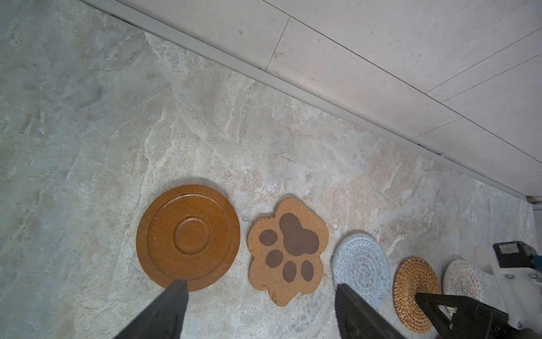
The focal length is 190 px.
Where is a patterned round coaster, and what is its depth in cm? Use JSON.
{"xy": [416, 279], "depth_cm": 32.0}
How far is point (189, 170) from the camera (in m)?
0.234
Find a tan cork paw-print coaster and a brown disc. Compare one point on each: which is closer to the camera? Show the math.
Tan cork paw-print coaster: pixel (286, 240), depth ≈ 25.4 cm
Brown disc: pixel (189, 232), depth ≈ 21.7 cm
Comparison: 21.7 < 25.4
Closer: brown disc
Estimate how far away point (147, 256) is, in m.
0.198
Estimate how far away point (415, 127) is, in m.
0.376
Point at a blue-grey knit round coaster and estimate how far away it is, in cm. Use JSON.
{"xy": [360, 265], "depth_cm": 28.5}
